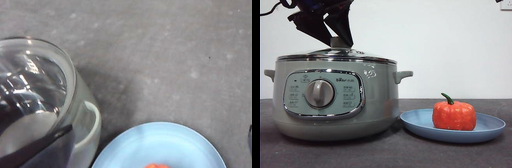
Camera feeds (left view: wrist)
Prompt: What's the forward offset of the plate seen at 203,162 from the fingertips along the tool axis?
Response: 7.5 inches

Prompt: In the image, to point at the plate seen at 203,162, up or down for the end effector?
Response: down

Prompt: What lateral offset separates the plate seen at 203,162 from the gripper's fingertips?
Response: right by 2.4 inches

